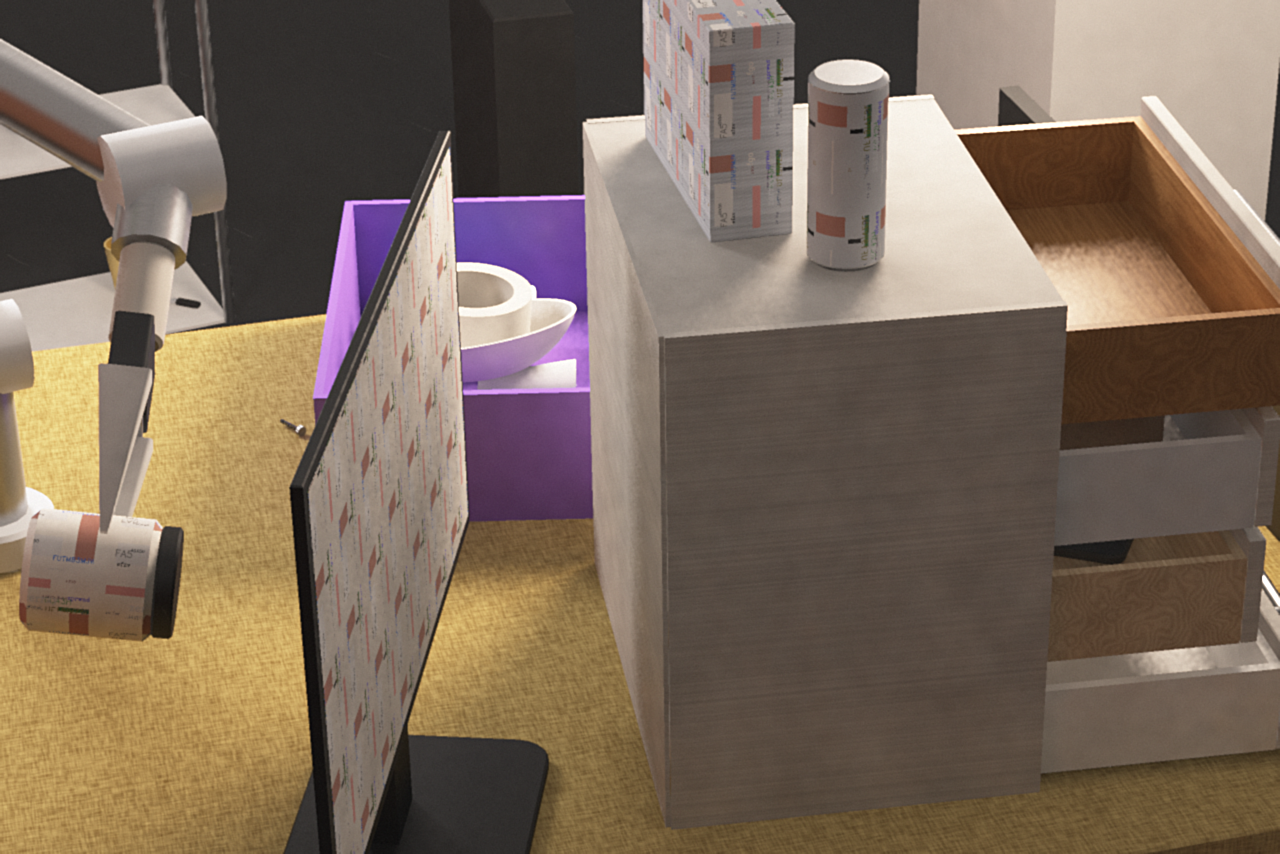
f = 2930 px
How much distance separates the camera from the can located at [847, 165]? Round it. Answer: Approx. 1.9 meters
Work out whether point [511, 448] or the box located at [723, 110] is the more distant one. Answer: Point [511, 448]
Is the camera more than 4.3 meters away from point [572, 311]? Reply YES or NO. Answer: NO
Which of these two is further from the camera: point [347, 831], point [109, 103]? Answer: Point [109, 103]
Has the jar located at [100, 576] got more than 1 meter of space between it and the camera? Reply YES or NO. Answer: YES
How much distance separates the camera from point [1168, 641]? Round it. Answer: Approx. 2.1 meters
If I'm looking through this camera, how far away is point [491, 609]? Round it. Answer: Approx. 2.3 meters
